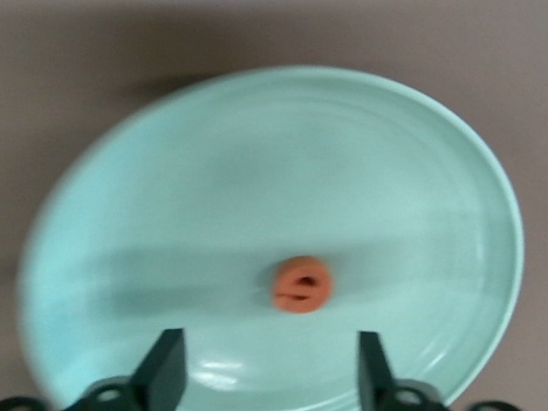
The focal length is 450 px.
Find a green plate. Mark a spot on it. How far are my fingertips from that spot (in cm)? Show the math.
Where the fingertips would meet: at (274, 353), depth ≈ 16.4 cm
Green plate: at (137, 210), depth ≈ 17.0 cm
Forward = object depth - fingertip depth = 17.0 - 16.4 = 0.6 cm
Right of the fingertips ≈ -5.2 cm
Down from the fingertips ≈ -5.1 cm
Total distance = √(forward² + right² + down²) = √(0.6² + (-5.2)² + (-5.1)²) = 7.3 cm
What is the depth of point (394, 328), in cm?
21.7
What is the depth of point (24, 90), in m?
0.154
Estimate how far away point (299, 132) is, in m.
0.173
